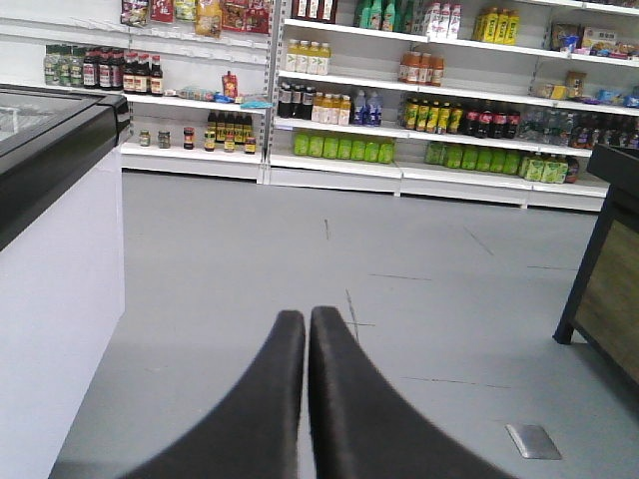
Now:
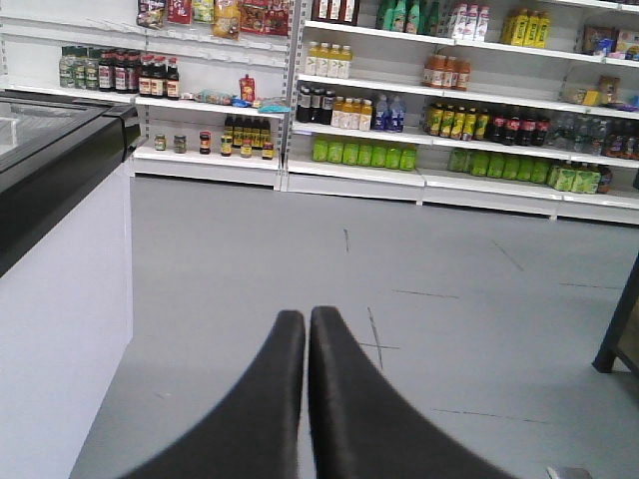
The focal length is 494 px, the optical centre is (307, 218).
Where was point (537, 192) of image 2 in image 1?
[509, 182]
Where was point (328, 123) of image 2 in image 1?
[309, 118]
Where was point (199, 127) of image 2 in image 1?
[182, 123]
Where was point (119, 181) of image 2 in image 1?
[111, 165]
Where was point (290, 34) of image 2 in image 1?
[270, 32]
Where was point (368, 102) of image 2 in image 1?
[347, 97]
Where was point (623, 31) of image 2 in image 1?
[588, 28]
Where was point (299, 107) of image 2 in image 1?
[280, 103]
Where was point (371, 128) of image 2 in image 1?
[350, 122]
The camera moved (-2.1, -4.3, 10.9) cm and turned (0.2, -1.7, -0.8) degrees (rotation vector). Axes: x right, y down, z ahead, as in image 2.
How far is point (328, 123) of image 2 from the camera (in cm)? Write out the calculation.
Same point in image 1: (309, 118)
Lens distortion: small
With the camera's turn undone = (309, 118) rotated by (-0.2, 1.7, 0.8) degrees = (325, 120)
Parallax in x = 325 - 328 = -3 px, too small to triangulate
Depth by eye ~ 312.9 cm
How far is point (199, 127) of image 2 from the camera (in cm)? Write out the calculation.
Same point in image 1: (182, 123)
Lens distortion: small
With the camera's turn undone = (182, 123) rotated by (-0.2, 1.7, 0.8) degrees = (199, 124)
Parallax in y = 124 - 127 = -3 px, too small to triangulate
Depth by eye ~ 331.8 cm
